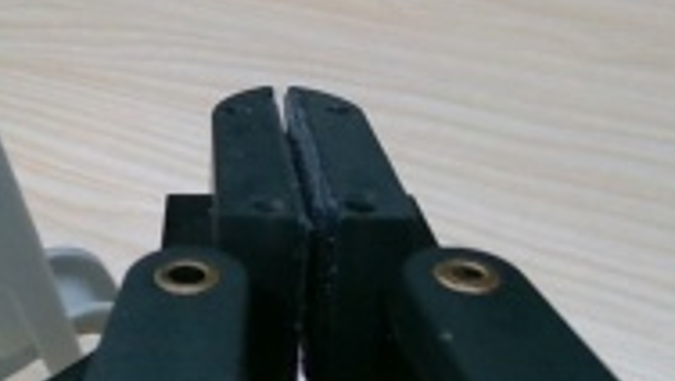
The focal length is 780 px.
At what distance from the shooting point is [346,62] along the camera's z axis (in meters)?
0.349

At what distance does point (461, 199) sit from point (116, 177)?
13.5 cm

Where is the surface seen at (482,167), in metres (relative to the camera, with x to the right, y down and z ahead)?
(0.051, -0.009, 0.295)

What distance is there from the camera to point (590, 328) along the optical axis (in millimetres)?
246

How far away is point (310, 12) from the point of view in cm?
38.2

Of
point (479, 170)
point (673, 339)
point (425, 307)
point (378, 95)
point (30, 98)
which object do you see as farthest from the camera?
point (30, 98)

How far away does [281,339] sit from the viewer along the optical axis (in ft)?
0.275

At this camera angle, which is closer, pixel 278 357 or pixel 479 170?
pixel 278 357

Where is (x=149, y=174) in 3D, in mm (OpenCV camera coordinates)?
(-77, -6, 312)

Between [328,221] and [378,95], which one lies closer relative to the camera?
[328,221]

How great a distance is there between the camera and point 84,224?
0.295 metres

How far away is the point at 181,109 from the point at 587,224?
169 mm

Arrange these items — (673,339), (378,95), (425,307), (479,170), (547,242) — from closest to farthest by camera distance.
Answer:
(425,307) → (673,339) → (547,242) → (479,170) → (378,95)

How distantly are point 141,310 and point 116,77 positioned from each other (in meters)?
0.316

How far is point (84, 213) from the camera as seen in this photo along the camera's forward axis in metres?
0.299

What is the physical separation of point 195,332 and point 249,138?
0.036 metres

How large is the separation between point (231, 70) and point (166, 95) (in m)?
0.032

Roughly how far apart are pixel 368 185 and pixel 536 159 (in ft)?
0.725

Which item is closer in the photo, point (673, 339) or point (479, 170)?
point (673, 339)

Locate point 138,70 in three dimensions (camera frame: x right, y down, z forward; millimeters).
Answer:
(-96, -58, 365)

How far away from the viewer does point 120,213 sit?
0.297m

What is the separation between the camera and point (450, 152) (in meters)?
0.303

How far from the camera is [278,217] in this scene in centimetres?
8.0
